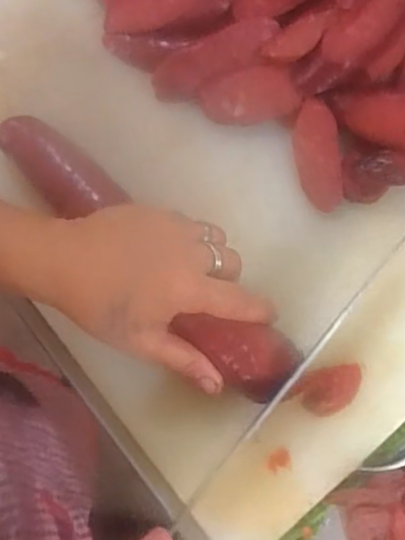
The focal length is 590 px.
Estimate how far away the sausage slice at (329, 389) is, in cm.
38.1
